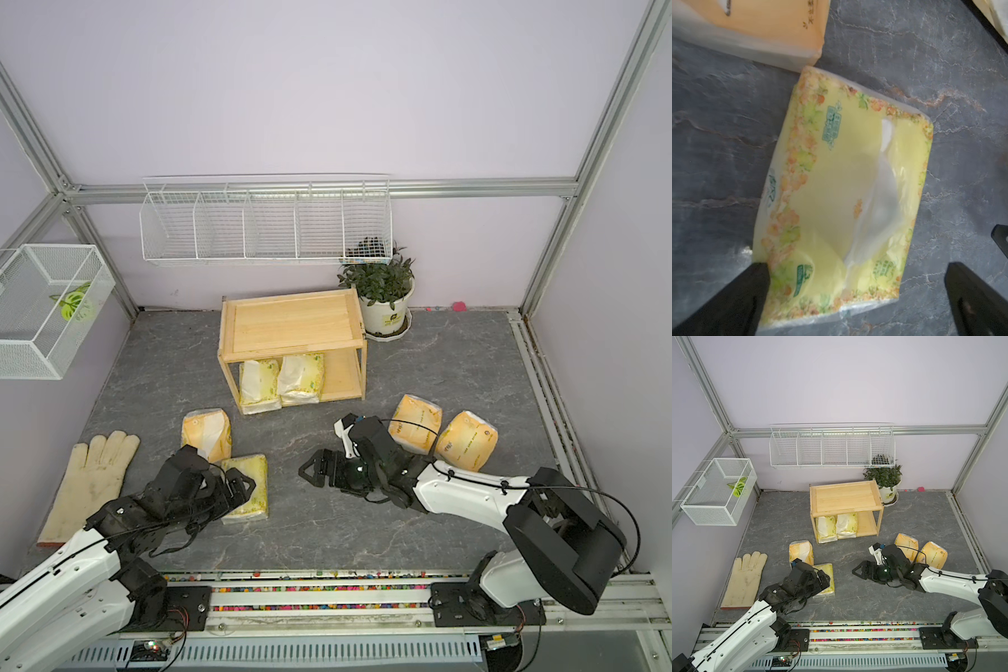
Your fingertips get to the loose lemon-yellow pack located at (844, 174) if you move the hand 4 millimetres left, 39 millimetres up and 24 millimetres forward.
